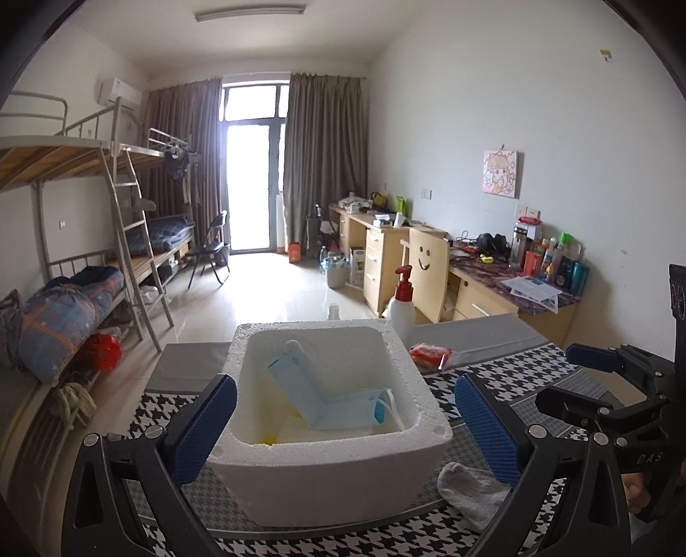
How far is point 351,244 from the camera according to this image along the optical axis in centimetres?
272.6

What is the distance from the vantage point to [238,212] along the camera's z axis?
11.357 ft

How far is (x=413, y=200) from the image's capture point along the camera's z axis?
242.5cm

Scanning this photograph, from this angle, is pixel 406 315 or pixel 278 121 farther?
pixel 278 121

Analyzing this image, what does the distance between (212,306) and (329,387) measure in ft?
7.357

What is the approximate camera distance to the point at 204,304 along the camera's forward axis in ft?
7.381

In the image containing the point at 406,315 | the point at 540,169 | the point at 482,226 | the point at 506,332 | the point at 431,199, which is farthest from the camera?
the point at 431,199

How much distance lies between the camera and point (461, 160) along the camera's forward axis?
1.651m

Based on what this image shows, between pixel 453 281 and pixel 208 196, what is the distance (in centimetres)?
327.7

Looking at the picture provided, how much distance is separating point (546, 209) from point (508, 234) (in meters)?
0.330

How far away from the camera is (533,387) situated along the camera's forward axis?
0.400 meters

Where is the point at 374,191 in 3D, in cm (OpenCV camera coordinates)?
(40.3, -143.9, 333.6)

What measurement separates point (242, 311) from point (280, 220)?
6.425 feet

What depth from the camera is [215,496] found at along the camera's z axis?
21.8 centimetres

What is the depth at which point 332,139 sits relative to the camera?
323.3 centimetres

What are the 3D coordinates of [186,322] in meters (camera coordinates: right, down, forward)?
(-1.325, 0.205, 1.924)

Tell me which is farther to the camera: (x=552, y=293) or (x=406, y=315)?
(x=552, y=293)

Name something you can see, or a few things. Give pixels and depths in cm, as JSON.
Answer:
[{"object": "grey sock", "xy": [472, 493], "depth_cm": 22.0}, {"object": "blue face mask", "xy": [339, 407], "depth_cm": 27.2}, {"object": "white foam box", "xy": [326, 476], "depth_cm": 14.7}]
